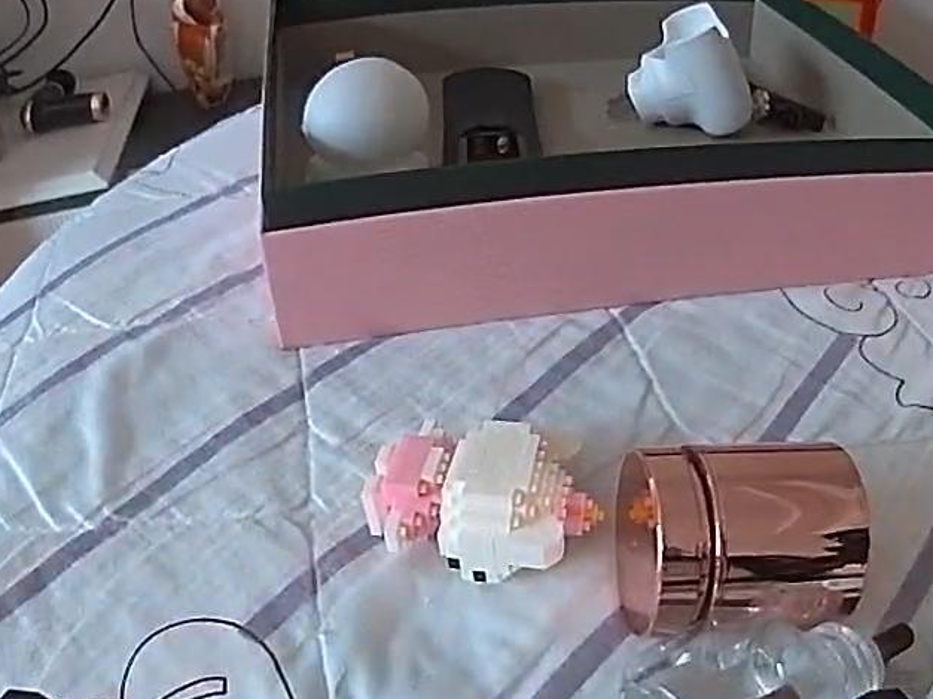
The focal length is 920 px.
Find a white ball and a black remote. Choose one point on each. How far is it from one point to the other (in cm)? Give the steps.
White ball: pixel (365, 106), depth ≈ 31.1 cm
Black remote: pixel (491, 125), depth ≈ 39.4 cm
Difference in the image plane ≈ 5.3 cm
Depth difference = 39.4 - 31.1 = 8.3 cm
Total distance = √(difference in the image plane² + depth difference²) = √(5.3² + 8.3²) = 9.8 cm
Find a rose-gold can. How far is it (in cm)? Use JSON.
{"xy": [744, 534], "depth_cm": 19.1}
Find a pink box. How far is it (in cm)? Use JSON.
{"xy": [618, 237], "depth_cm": 30.0}
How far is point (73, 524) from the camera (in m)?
0.249
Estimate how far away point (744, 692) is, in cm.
18.4
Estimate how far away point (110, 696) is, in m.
0.206
